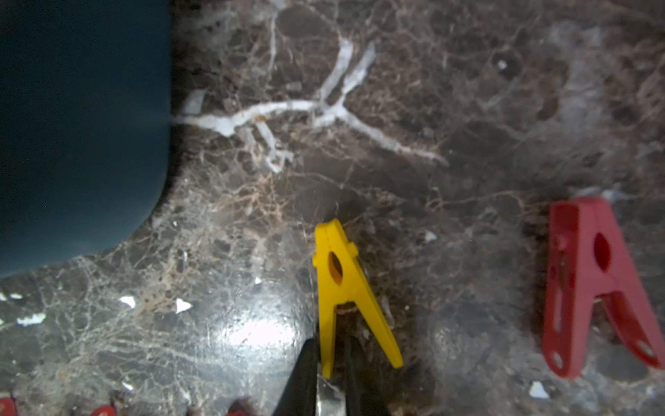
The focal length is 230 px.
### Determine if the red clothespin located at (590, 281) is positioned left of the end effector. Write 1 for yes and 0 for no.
0

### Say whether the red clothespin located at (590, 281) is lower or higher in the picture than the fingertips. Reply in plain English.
The red clothespin located at (590, 281) is higher in the picture.

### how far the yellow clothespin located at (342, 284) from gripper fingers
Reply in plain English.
The distance separating the yellow clothespin located at (342, 284) from the fingertips is 2.9 centimeters.

